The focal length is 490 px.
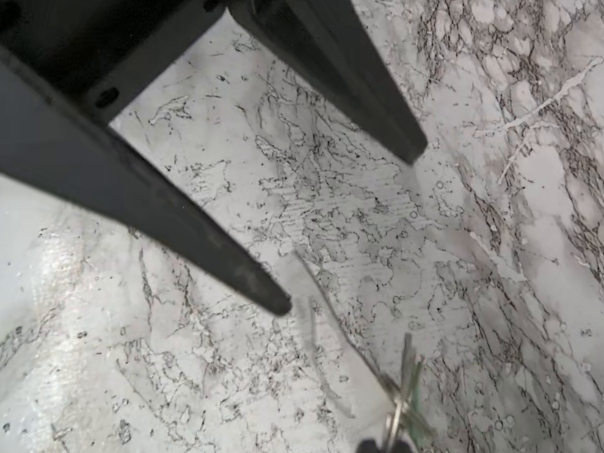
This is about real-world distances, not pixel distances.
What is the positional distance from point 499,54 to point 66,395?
0.376 m

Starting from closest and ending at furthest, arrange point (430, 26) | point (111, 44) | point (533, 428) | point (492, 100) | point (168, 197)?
point (168, 197), point (111, 44), point (533, 428), point (492, 100), point (430, 26)

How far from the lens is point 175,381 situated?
29.9cm

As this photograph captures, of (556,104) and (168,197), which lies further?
(556,104)

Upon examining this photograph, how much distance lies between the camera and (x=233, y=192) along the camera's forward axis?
339mm

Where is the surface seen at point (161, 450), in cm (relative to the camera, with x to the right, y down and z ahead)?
(-7.1, 10.9, 28.7)

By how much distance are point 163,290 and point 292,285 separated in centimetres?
7.5

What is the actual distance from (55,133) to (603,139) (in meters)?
0.397

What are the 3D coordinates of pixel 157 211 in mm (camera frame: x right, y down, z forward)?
(-27, -3, 102)

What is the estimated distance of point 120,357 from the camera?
30.3 centimetres

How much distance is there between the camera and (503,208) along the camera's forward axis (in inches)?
13.38

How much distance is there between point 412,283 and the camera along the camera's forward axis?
320 millimetres

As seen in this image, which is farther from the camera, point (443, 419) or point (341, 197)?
point (341, 197)

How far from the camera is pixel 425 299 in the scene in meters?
0.316

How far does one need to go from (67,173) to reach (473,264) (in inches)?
11.01

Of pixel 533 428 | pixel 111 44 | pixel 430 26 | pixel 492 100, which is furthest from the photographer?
pixel 430 26

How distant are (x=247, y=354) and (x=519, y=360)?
170 millimetres

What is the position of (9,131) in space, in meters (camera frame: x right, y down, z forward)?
(-0.049, -0.016, 0.094)

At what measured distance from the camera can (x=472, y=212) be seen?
0.339 m

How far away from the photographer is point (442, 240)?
331 millimetres

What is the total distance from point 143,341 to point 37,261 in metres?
0.077

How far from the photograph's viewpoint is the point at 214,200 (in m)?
0.337

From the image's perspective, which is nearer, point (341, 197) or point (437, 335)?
point (437, 335)
